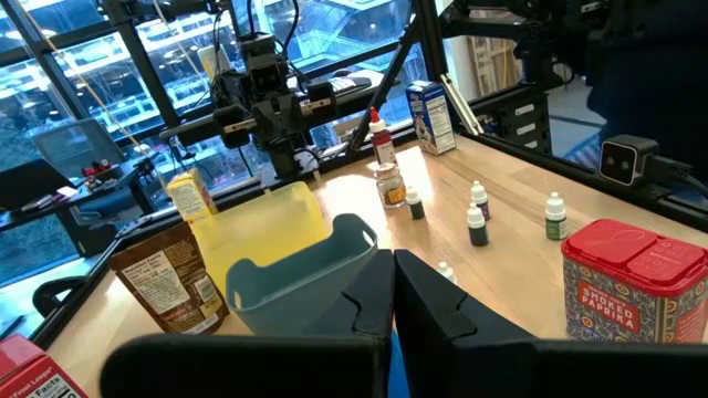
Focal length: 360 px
Query: Cutting the print down the middle and keeping only the right piece, would you still have most of the brown packet located at <158, 266>?
Result: no
Query: Suppose a robot must pull the brown packet located at <158, 266>, not push it, so it lines up with the image centre. Which side of the brown packet located at <158, 266> should the gripper hold, right or left?
Result: right
